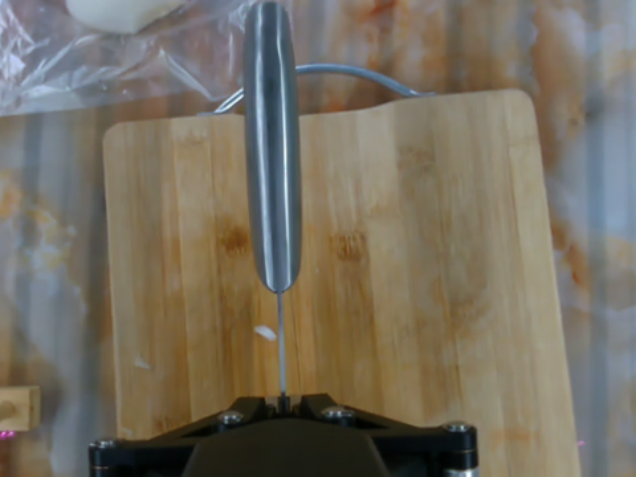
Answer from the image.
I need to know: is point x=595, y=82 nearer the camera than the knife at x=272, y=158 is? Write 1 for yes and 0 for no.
0
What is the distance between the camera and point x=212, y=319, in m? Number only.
0.316
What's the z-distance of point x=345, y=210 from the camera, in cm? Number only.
32.5
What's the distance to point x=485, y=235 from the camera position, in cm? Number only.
32.7
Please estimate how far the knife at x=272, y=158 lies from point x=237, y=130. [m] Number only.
0.172
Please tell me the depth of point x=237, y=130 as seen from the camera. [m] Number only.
0.328
